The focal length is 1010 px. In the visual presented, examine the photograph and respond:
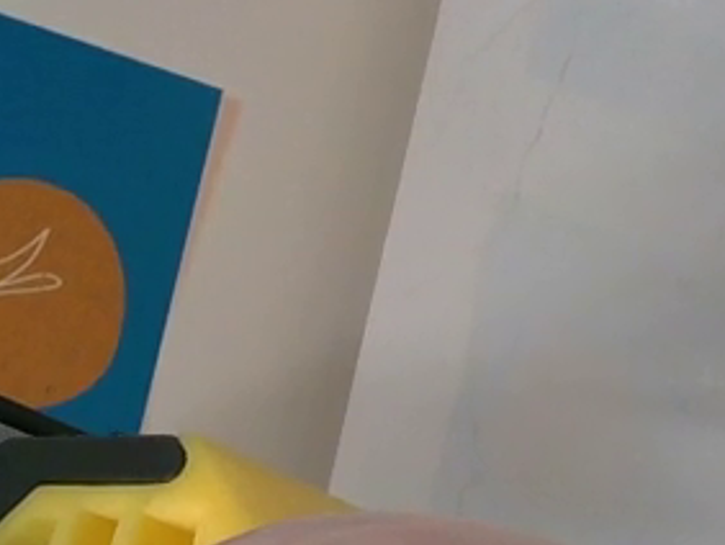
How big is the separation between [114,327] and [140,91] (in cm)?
17.6

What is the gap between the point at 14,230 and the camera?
0.720m

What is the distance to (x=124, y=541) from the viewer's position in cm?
11.0

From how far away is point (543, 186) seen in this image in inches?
22.00

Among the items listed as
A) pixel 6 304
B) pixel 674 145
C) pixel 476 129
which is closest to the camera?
pixel 674 145

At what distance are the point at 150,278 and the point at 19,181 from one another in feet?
0.372

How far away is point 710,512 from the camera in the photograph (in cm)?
37.0

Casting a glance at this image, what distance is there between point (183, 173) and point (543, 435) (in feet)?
1.287

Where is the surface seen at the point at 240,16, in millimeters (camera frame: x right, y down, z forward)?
(-94, -197, 801)

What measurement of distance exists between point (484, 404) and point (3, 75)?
42.0 cm

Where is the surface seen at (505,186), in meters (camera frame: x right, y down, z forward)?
(0.085, -0.050, 0.602)

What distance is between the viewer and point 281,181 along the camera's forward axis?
80.3cm

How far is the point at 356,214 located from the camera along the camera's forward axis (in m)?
0.826

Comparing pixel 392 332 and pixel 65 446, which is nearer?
pixel 65 446

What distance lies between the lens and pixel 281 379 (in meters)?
0.788

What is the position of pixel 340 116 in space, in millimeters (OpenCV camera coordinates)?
(-17, -124, 827)

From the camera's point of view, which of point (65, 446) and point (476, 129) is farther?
point (476, 129)

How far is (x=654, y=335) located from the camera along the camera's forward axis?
433 mm

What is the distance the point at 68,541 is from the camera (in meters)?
0.116

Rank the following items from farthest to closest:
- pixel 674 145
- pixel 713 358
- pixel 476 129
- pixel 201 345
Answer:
1. pixel 201 345
2. pixel 476 129
3. pixel 674 145
4. pixel 713 358

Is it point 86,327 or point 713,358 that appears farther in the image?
point 86,327

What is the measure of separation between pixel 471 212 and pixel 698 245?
0.225m

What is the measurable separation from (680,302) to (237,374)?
0.425 metres
